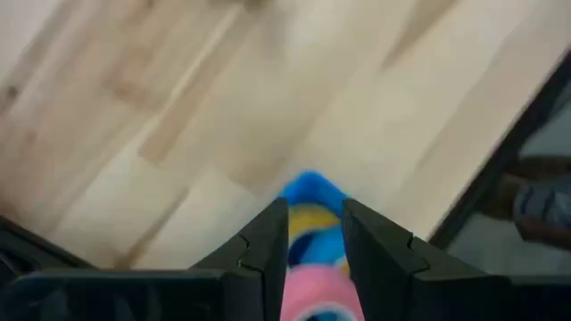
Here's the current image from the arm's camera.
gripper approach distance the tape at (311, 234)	3.0 in
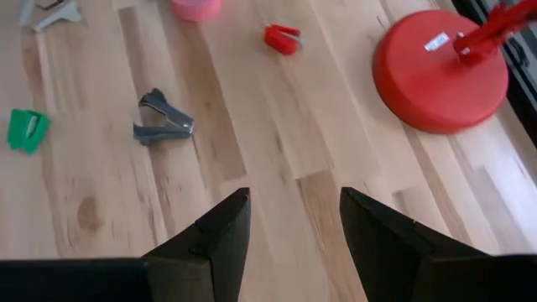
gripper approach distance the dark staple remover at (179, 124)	6.5 in
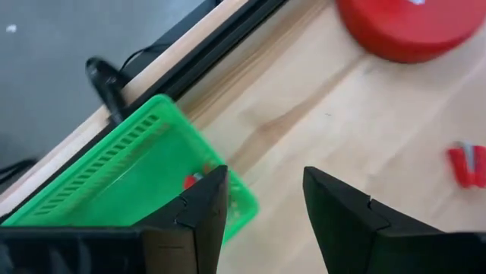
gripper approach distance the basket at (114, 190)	3.9 in
